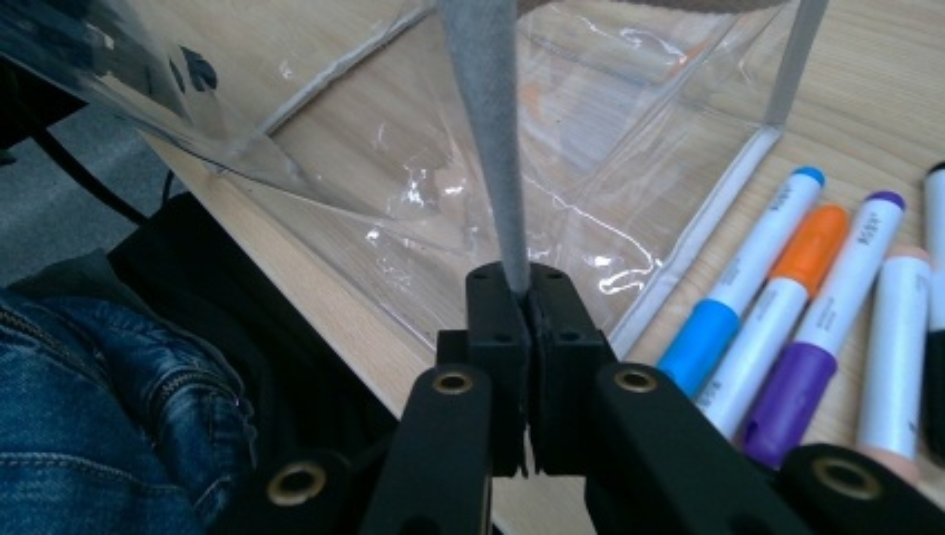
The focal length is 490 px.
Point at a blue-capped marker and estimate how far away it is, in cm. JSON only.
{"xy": [687, 362], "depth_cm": 17.4}
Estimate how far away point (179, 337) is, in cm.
25.5
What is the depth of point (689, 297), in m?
0.20
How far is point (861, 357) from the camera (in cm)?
18.1
